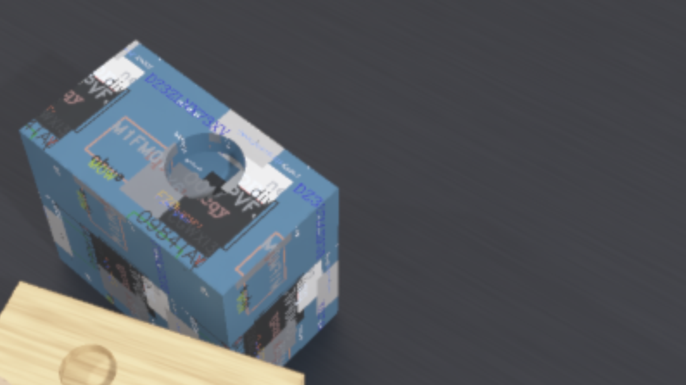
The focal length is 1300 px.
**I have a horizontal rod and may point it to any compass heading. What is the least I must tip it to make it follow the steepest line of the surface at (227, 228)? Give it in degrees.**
0 deg

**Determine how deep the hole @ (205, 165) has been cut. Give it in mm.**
9 mm

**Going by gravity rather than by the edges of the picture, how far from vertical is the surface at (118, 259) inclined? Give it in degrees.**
0 deg

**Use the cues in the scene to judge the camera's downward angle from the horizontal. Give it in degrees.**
56 deg

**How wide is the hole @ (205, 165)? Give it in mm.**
23 mm

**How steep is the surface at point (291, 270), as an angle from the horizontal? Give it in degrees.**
90 deg

